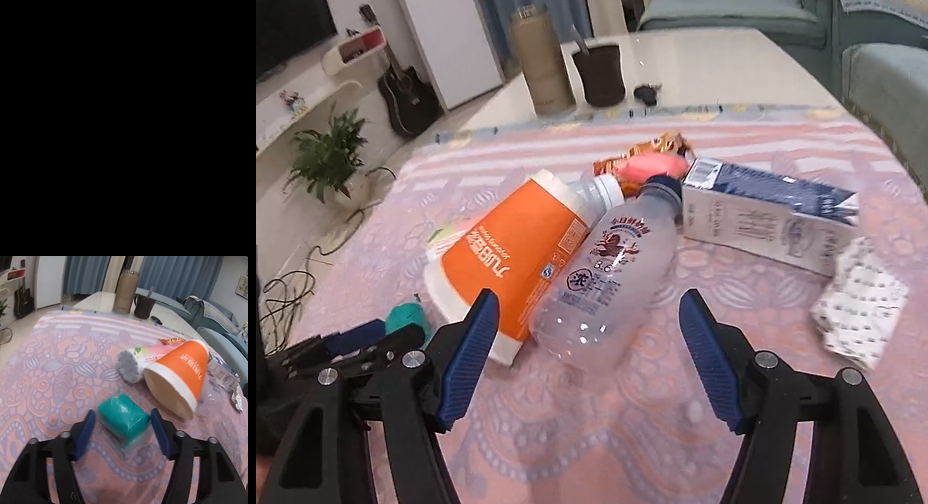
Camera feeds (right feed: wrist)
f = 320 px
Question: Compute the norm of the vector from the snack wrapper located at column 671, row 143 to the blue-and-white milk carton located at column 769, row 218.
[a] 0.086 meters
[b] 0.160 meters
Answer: b

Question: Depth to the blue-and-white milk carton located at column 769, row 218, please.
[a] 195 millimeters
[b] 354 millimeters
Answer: a

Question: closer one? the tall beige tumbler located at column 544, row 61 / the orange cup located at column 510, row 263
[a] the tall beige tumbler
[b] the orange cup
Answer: b

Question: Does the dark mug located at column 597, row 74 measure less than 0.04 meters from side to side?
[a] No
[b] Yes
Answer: a

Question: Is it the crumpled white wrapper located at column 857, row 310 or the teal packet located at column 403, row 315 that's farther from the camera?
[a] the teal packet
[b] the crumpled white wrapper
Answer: a

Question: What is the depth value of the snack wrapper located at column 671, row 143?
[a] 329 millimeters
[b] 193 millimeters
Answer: a

